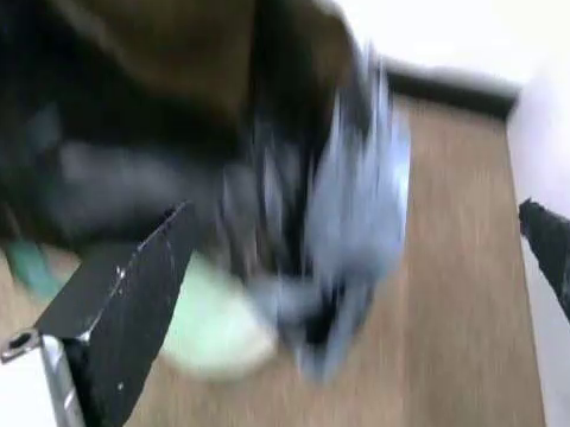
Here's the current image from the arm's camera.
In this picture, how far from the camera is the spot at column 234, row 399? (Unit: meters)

Close to 0.390 meters.

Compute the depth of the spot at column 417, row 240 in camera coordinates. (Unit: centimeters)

It's roughly 47.5 centimeters from the lens.

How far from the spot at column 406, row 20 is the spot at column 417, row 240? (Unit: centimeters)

It's about 24.8 centimeters.

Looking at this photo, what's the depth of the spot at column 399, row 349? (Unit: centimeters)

41.4 centimeters from the camera.

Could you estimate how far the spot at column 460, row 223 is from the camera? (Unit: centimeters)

Depth: 48.1 centimeters.

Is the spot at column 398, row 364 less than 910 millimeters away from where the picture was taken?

Yes

